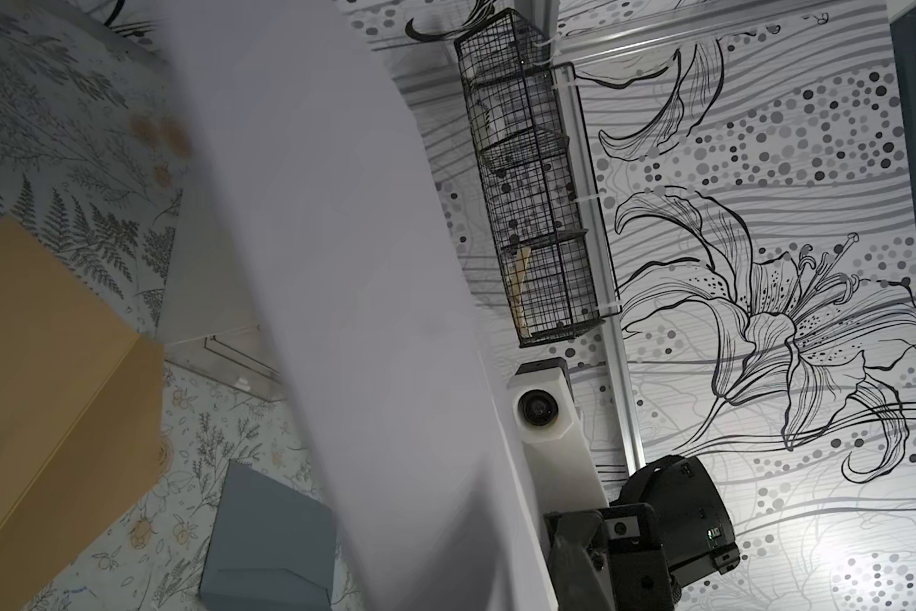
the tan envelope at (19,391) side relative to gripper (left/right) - Left.
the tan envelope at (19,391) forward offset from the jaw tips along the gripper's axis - 16.2 centimetres.
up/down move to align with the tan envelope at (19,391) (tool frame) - Down by 6.8 centimetres.
